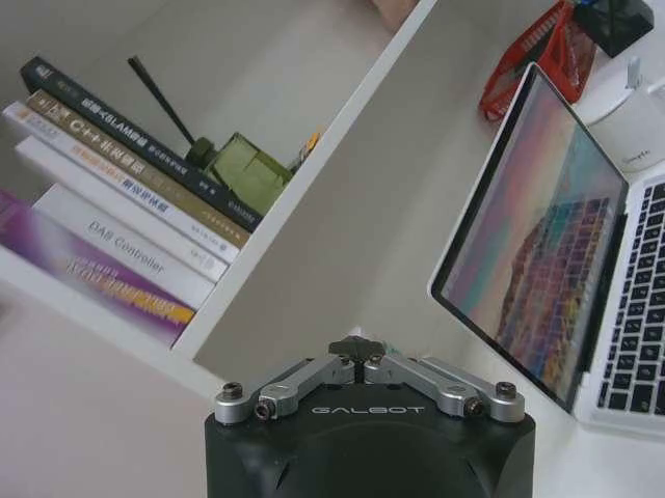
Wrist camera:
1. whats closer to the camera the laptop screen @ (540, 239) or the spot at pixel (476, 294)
The spot at pixel (476, 294) is in front.
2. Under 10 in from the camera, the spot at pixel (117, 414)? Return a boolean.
false
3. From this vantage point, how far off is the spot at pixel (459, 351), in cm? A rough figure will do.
I'd say 60 cm.
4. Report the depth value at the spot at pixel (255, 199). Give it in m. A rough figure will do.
Looks like 0.50 m.
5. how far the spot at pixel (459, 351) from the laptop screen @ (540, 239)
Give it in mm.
266 mm or so.
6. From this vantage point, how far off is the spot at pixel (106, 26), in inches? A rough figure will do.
Close to 22 in.
